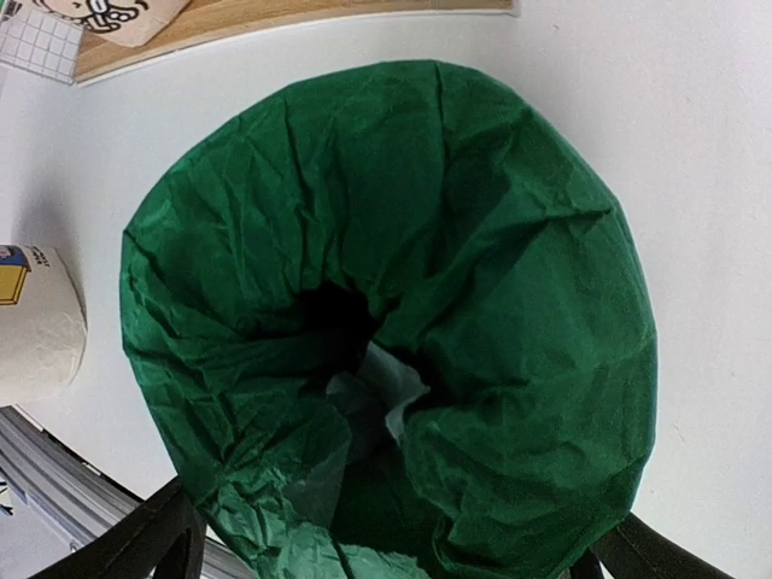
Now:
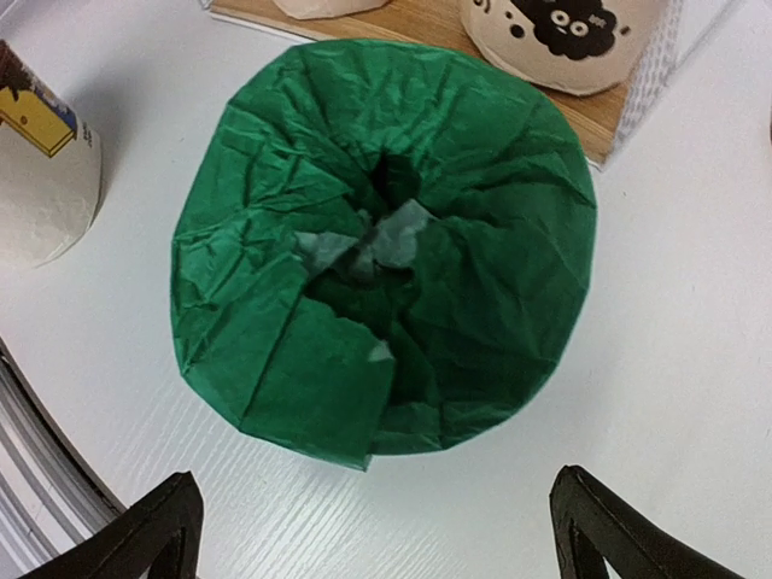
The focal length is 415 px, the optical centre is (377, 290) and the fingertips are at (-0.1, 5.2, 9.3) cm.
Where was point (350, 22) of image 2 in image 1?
[185, 15]
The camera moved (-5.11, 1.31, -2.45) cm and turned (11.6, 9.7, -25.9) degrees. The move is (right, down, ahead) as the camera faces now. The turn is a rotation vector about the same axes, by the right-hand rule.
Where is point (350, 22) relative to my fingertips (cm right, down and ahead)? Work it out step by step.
In image 1: (185, 15)
Lens distortion: large, but it mostly cancels out here
With the camera's turn undone = (185, 15) rotated by (-11.6, -9.7, 25.9) degrees = (244, 43)
Shift in x = 244 - 350 = -106 px
Pixels from centre = 244 - 377 = -133 px
Depth = (focal length * move right - pixels from centre * move ahead) / shift = (415 * (-5.11) - (-133) * (-2.45)) / (-106) = (-2120.65 - 325.85) / (-106) = -2446.5 / (-106) = 23.1 cm
Right of the camera: about -1.8 cm
Down from the camera: about -17.4 cm
Offset = (right, down, depth) - fingertips = (-1.8, -17.4, 23.1) - (-0.1, 5.2, 9.3) = (-1.7, -22.6, 13.8) cm
If I closed now, would that point be between the fingertips? no
